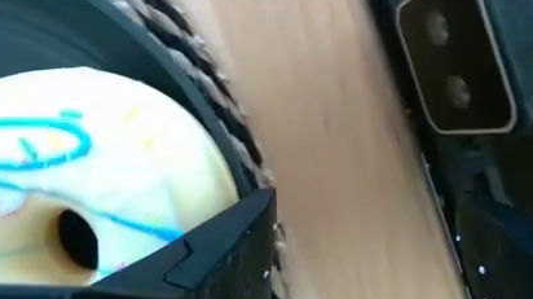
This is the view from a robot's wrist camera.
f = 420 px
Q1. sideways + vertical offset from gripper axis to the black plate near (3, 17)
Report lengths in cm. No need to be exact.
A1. left: 9, up: 5

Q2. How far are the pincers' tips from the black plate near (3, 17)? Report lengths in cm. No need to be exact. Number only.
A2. 10

